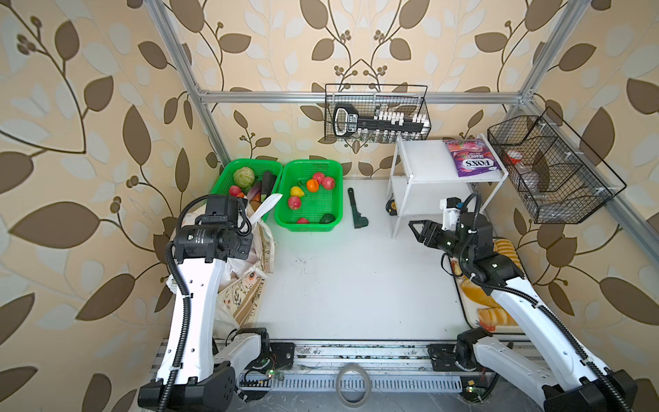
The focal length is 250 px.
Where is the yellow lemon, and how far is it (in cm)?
(295, 191), 111.0 cm
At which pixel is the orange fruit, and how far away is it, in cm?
(313, 186), 113.6 cm
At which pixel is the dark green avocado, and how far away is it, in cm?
(326, 219), 99.1 cm
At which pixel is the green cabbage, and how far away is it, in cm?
(244, 176), 111.9 cm
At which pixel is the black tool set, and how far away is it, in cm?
(347, 121), 84.7 cm
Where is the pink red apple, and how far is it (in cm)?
(328, 183), 113.0 cm
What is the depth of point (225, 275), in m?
0.63
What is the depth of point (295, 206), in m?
1.07
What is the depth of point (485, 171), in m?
0.77
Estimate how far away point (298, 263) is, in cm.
94.9
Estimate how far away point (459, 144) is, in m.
0.83
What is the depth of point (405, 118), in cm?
83.2
